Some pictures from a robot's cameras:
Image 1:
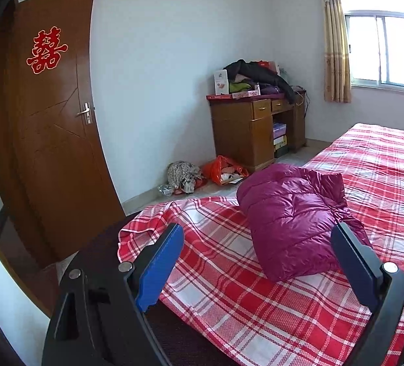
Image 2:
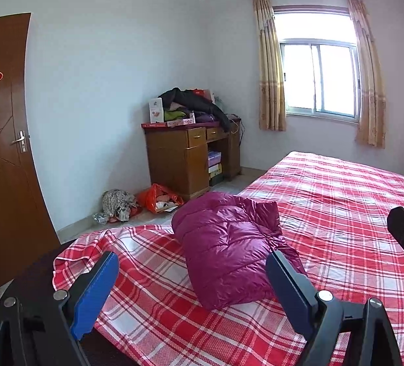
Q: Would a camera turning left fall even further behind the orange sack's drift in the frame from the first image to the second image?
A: no
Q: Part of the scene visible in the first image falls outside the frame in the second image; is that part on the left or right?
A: left
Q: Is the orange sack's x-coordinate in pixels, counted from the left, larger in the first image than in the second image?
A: yes
